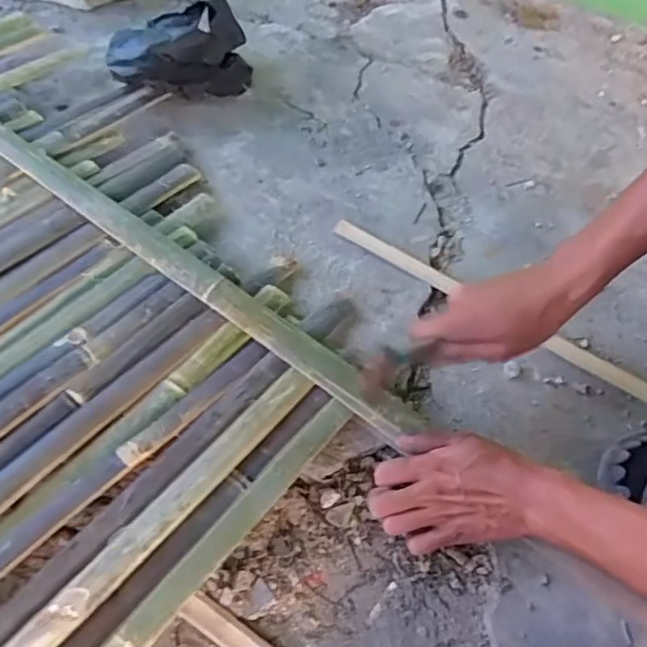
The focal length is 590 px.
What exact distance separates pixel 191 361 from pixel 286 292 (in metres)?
0.135

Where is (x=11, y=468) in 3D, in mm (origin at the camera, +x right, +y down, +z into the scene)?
(-273, 128, 502)

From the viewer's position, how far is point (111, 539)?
18.70 inches

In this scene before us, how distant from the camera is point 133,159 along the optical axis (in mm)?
773

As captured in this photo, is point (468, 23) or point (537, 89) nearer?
point (537, 89)

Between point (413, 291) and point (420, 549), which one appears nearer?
point (420, 549)

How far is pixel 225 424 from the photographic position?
1.793 feet

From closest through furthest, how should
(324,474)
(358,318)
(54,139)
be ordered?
(324,474), (358,318), (54,139)

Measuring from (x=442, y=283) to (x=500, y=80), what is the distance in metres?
0.398

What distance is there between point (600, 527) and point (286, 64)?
800 millimetres

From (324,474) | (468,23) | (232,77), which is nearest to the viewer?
(324,474)

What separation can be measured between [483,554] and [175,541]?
0.285 metres

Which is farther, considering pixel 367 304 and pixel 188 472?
pixel 367 304

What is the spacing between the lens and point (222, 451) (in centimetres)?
52.6

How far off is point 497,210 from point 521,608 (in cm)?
48.0

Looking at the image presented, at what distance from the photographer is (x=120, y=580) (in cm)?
45.6

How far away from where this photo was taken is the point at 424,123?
0.862m

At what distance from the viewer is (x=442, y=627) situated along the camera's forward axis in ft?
1.692

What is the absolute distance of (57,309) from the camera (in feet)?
2.008

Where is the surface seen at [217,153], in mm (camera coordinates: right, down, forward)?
(-144, -228, 814)

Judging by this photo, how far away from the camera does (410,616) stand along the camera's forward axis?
1.700 ft

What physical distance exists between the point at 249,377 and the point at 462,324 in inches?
8.30

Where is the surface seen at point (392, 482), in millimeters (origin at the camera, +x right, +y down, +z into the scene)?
(63, 146, 525)
